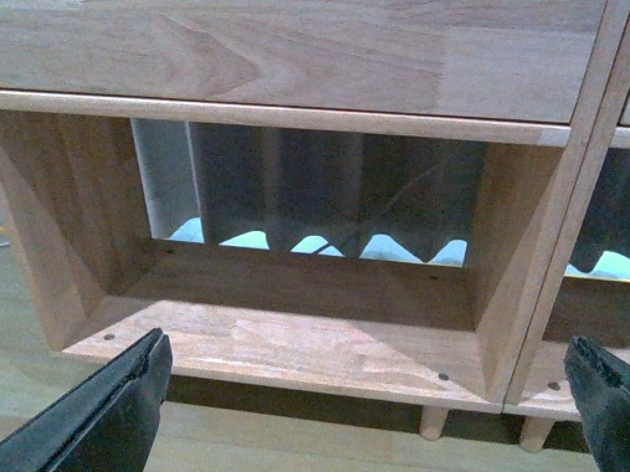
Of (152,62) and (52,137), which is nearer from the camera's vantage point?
(152,62)

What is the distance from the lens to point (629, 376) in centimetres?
8.3

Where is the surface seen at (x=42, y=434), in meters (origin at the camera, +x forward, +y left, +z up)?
(0.069, 0.038, -0.028)

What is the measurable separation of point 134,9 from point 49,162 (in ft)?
0.831

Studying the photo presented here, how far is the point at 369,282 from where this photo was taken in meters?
0.793

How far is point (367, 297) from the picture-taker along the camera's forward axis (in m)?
0.761

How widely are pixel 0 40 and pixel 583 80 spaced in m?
0.474

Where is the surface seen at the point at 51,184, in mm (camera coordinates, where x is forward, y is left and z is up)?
(580, 306, 60)

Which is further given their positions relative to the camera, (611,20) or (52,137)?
(52,137)

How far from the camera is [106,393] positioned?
78 millimetres

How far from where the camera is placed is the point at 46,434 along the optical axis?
6.9cm

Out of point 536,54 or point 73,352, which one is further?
point 73,352

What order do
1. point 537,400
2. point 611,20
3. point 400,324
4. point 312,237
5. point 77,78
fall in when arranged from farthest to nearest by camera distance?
point 312,237, point 400,324, point 537,400, point 77,78, point 611,20

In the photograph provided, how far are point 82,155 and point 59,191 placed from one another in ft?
0.201

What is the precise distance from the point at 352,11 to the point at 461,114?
0.117 metres

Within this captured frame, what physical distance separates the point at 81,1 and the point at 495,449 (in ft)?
2.314

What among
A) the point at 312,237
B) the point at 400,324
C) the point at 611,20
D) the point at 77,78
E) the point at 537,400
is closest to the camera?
the point at 611,20

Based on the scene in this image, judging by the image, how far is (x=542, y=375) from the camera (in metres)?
0.595

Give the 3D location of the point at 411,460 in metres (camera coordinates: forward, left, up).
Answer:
(0.660, -0.131, -0.304)

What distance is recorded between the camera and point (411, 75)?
0.387 metres

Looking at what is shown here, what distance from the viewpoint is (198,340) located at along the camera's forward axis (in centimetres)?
68.5

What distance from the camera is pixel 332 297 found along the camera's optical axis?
29.90 inches

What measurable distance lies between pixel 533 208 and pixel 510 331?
0.140m
